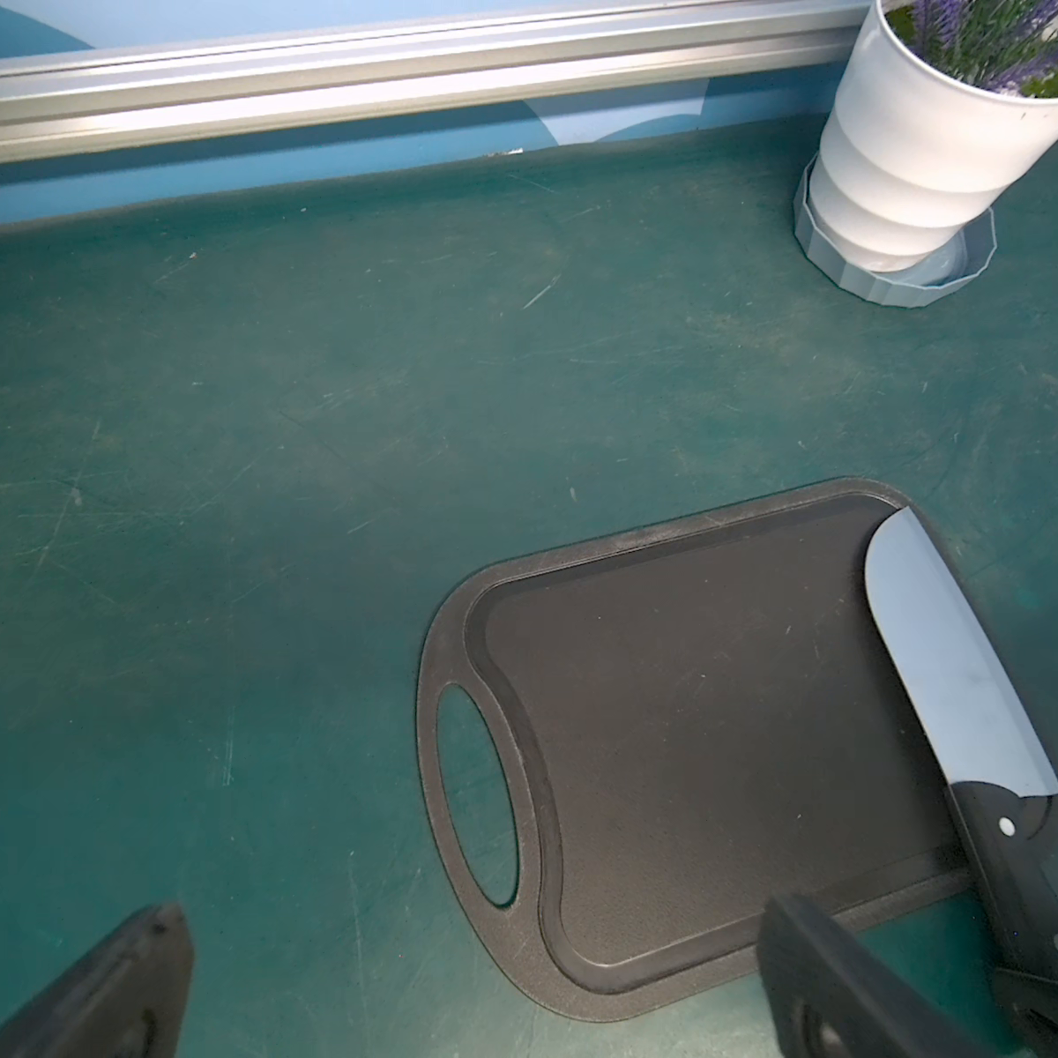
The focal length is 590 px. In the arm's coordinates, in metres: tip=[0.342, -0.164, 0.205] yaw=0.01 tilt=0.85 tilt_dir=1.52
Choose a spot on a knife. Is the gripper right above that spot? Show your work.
Knife: pixel (951, 660)
Where the gripper would land: (449, 843)
Gap right in the image ≈ 0.259 m
Gap up in the image ≈ 0.079 m
Image right, in the arm's axes = (cos(yaw), sin(yaw)) = (cos(0.01), sin(0.01)) = (1.000, 0.010)
Image up, in the arm's axes = (-sin(yaw), cos(yaw)) = (-0.010, 1.000)
Move = gap right × image right + gap up × image up = 0.259 × (1.000, 0.010) + 0.079 × (-0.010, 1.000) = (0.258, 0.082) m
Goal = tip + move = (0.342, -0.164) + (0.258, 0.082) = (0.600, -0.082) m
Distance to move = √(0.258² + 0.082²) = 0.271 m
Lined up (within 0.02 m)? 0.271 ≥ 0.02, so no
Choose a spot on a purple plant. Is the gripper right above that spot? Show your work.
Purple plant: pixel (924, 165)
Where the gripper would land: (449, 843)
Gap right in the image ≈ 0.249 m
Gap up in the image ≈ 0.315 m
Image right, in the arm's axes = (cos(yaw), sin(yaw)) = (cos(0.01), sin(0.01)) = (1.000, 0.010)
Image up, in the arm's axes = (-sin(yaw), cos(yaw)) = (-0.010, 1.000)
Move = gap right × image right + gap up × image up = 0.249 × (1.000, 0.010) + 0.315 × (-0.010, 1.000) = (0.246, 0.317) m
Goal = tip + move = (0.342, -0.164) + (0.246, 0.317) = (0.588, 0.153) m
Distance to move = √(0.246² + 0.317²) = 0.401 m
Lined up (within 0.02 m)? 0.401 ≥ 0.02, so no
